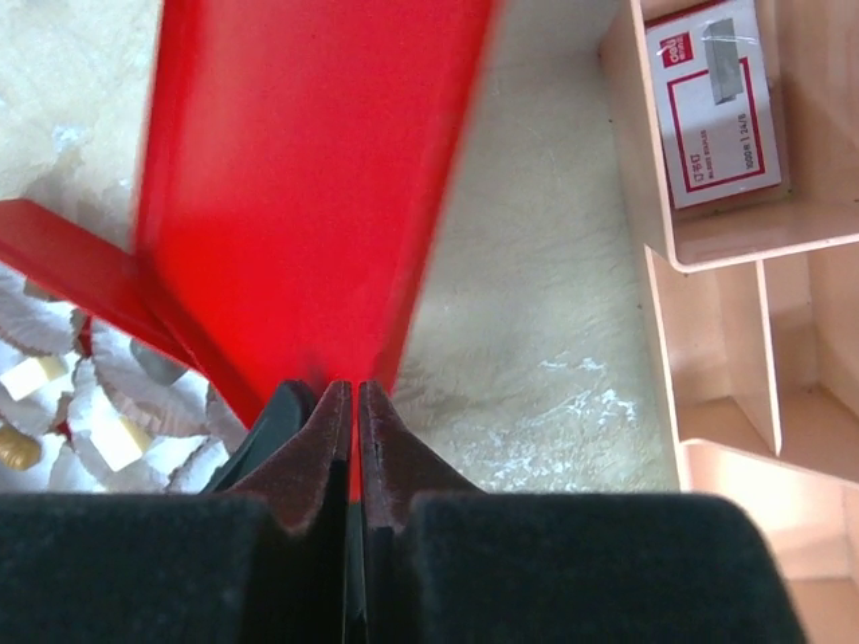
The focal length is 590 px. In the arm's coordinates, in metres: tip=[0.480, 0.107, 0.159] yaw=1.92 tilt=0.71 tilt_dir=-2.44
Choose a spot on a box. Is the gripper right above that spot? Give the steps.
Box: at (708, 66)
Where the gripper would land: (442, 296)
Error right in the image: about 0.099 m
Error up in the image: about 0.095 m
Image right, in the arm's axes = (cos(yaw), sin(yaw)) = (cos(1.92), sin(1.92)) = (-0.342, 0.940)
Image up, in the arm's axes = (-sin(yaw), cos(yaw)) = (-0.940, -0.342)
Move = error right * image right + error up * image up = 0.099 * (-0.342, 0.940) + 0.095 * (-0.940, -0.342) = (-0.123, 0.061) m
Target = tip + move = (0.480, 0.107) + (-0.123, 0.061) = (0.357, 0.168) m
Distance to move = sqrt((-0.123)^2 + 0.061^2) = 0.137 m
Lined up (within 0.02 m)? 0.137 >= 0.02, so no
